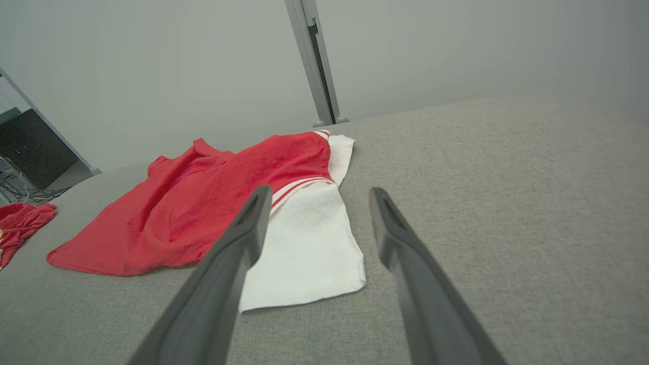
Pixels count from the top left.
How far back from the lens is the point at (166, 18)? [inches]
24.2

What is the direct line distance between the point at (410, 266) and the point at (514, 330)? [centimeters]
14.5

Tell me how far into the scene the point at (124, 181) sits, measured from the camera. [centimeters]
48.4

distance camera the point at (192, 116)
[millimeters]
788

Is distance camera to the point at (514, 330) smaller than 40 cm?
yes

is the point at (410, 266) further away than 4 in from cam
no

